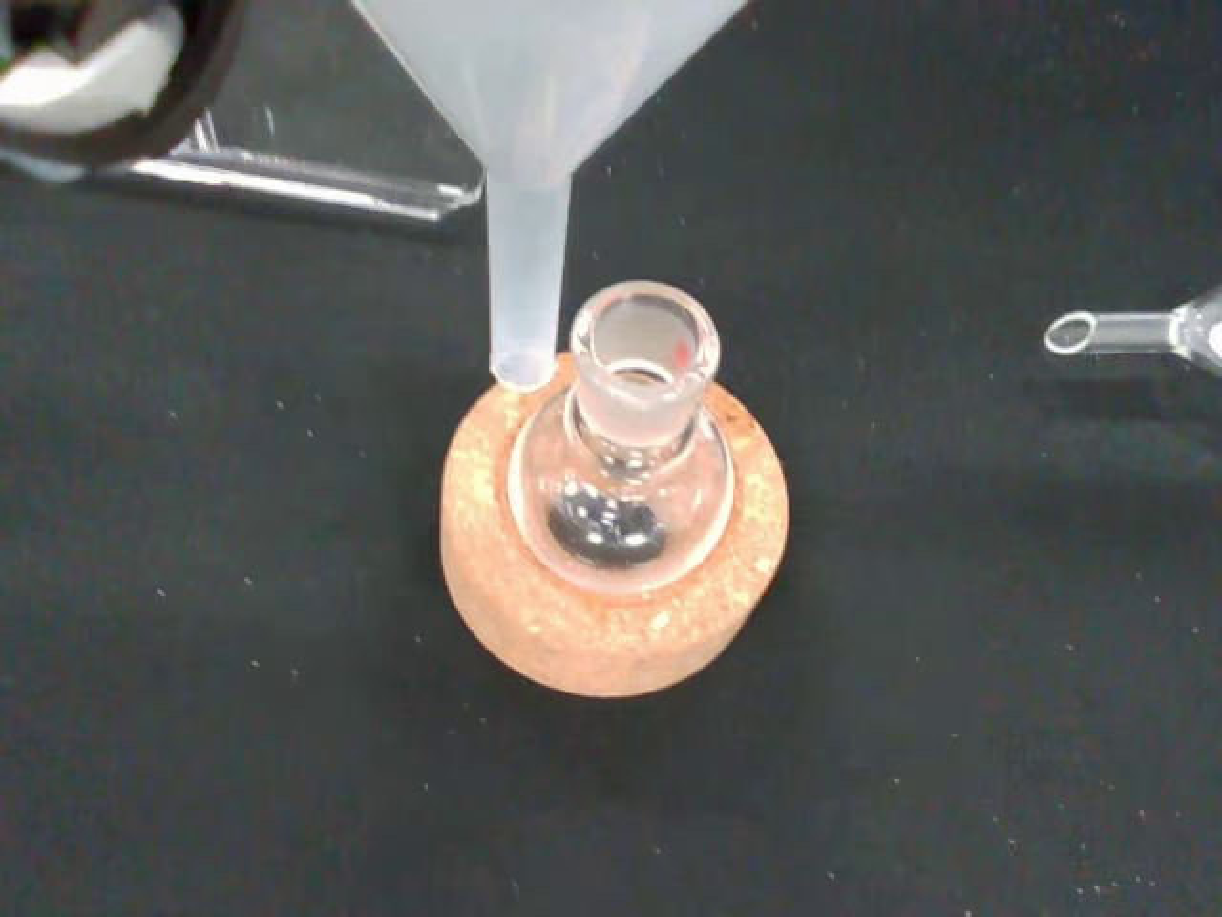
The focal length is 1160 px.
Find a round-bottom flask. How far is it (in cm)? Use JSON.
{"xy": [621, 472], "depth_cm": 23.1}
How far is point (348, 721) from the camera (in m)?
0.26
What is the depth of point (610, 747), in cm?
26.1
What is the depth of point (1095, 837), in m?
0.27
